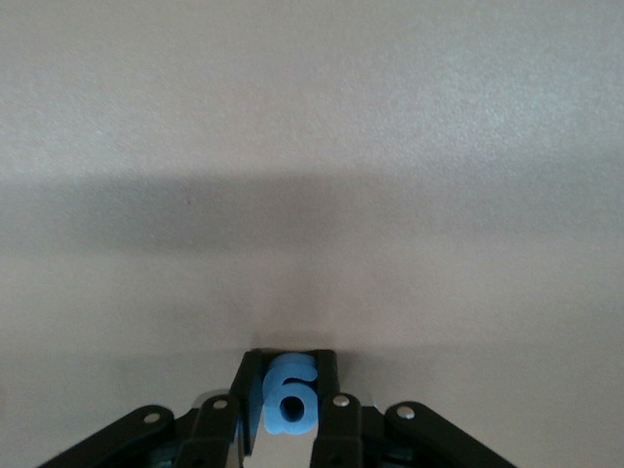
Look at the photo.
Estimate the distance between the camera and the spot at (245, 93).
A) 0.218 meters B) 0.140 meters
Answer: B
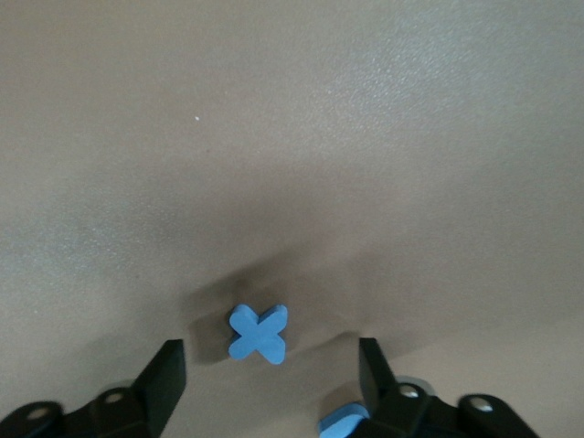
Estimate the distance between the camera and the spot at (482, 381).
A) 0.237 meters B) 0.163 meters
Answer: B
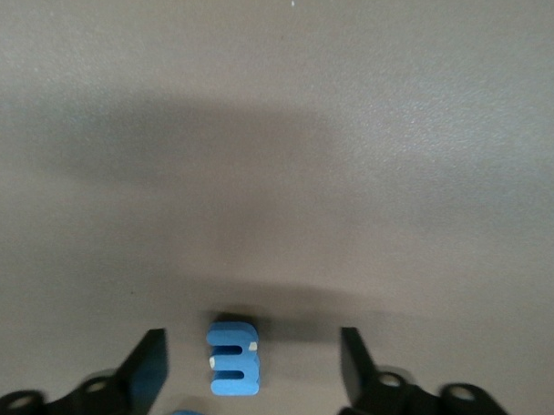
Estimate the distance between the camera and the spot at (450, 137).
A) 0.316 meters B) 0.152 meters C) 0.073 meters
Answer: B
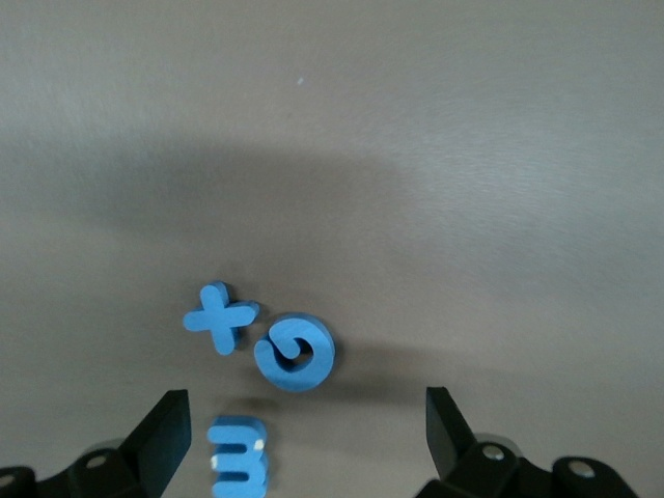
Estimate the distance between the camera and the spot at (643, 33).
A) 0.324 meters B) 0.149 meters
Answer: B
